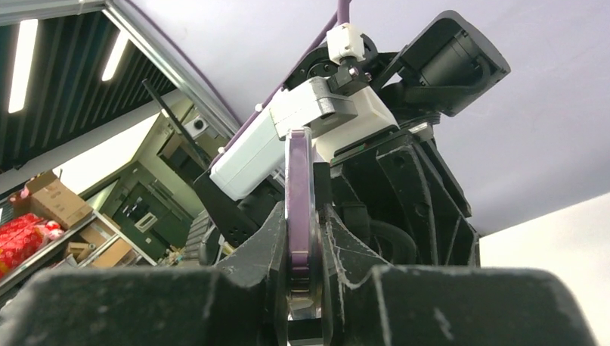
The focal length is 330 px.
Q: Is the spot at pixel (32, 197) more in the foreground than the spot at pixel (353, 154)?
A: no
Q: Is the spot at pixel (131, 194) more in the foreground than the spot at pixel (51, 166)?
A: no
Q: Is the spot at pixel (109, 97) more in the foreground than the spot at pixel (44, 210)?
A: no
